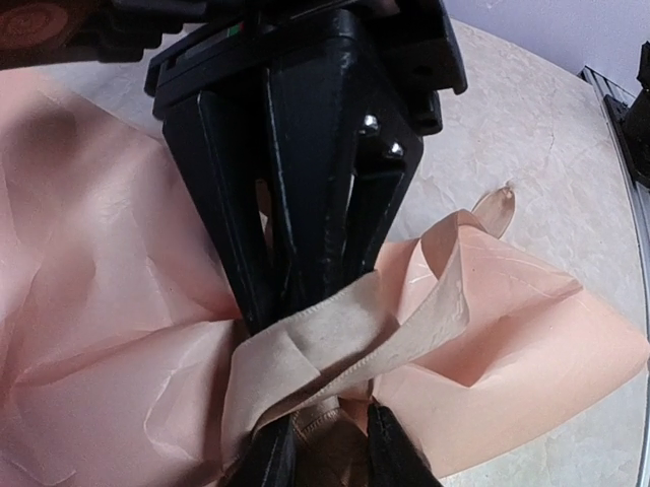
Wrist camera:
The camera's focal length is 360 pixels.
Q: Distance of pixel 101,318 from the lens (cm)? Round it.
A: The depth of pixel 101,318 is 10 cm.
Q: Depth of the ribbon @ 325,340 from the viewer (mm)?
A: In this image, the depth of the ribbon @ 325,340 is roughly 84 mm.
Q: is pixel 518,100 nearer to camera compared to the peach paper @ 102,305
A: no
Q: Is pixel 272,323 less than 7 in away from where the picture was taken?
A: yes
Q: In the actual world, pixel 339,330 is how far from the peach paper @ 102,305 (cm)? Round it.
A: Pixel 339,330 and the peach paper @ 102,305 sit about 8 cm from each other.
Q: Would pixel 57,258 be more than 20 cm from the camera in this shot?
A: no
